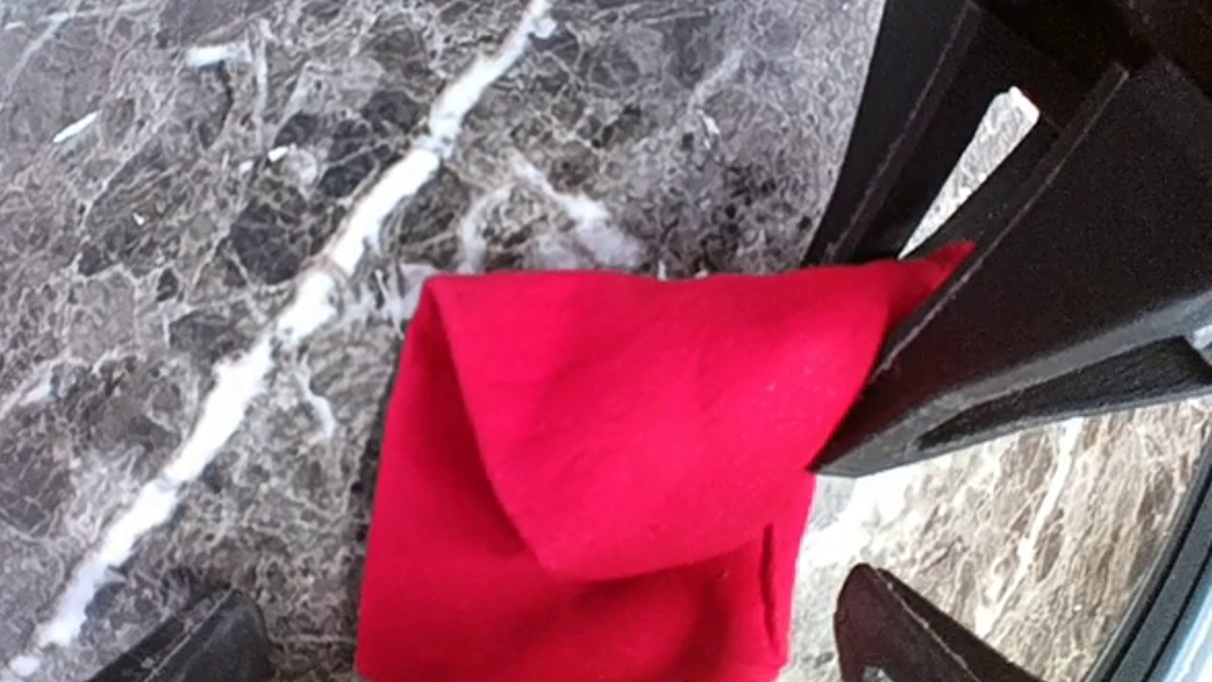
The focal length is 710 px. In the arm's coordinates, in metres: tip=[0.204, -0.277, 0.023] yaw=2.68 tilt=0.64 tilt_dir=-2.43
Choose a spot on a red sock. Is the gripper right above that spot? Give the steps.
Red sock: pixel (592, 497)
Going straight down, the gripper lands at: (528, 597)
Gap right in the image ≈ 0.001 m
Gap up in the image ≈ 0.020 m
Image right, in the arm's axes = (cos(yaw), sin(yaw)) = (cos(2.68), sin(2.68)) = (-0.895, 0.445)
Image up, in the arm's axes = (-sin(yaw), cos(yaw)) = (-0.445, -0.895)
Move = gap right × image right + gap up × image up = 0.001 × (-0.895, 0.445) + 0.020 × (-0.445, -0.895) = (-0.010, -0.017) m
New position = tip + move = (0.204, -0.277) + (-0.010, -0.017) = (0.194, -0.294) m
Length of the move = √((-0.010)² + (-0.017)²) = 0.01972 m
Lined up (within 0.02 m)? 0.01972 < 0.02, so yes
